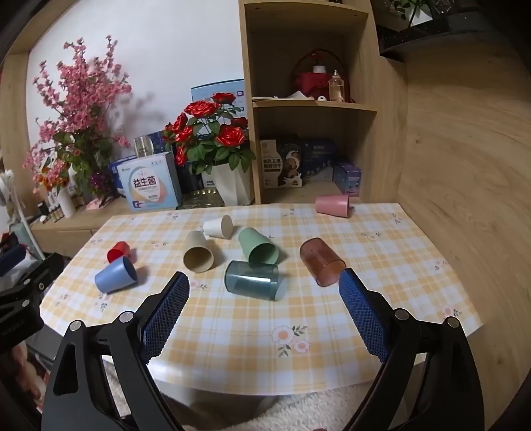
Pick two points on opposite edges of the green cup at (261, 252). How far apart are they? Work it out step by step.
True size ≈ 10.9 cm
Opposite edges: (238, 236), (275, 262)
Size in pixels = sqrt((275 - 238)^2 + (262 - 236)^2) = 45 px
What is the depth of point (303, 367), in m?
0.254
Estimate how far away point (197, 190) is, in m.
0.959
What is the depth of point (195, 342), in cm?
30.1
